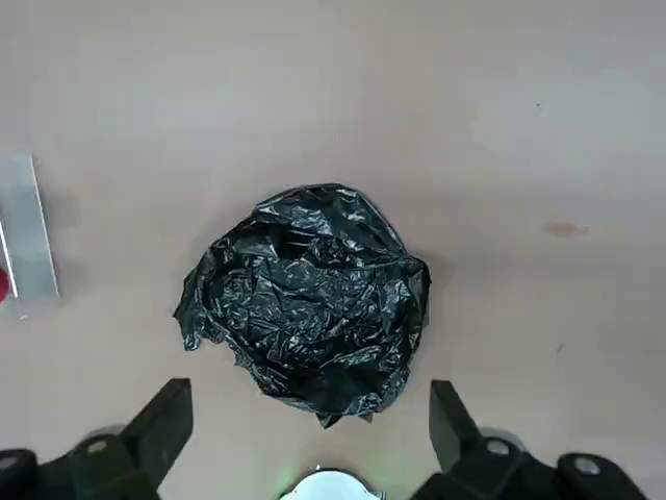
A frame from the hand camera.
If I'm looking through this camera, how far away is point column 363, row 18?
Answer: 55.2 centimeters
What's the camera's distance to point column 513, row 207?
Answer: 61.8 centimeters
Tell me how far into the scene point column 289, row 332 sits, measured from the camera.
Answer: 65.6 centimeters
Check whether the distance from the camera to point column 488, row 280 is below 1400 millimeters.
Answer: yes
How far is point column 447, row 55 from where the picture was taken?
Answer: 56.4 centimeters
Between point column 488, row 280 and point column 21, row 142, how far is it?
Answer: 74.3 centimeters
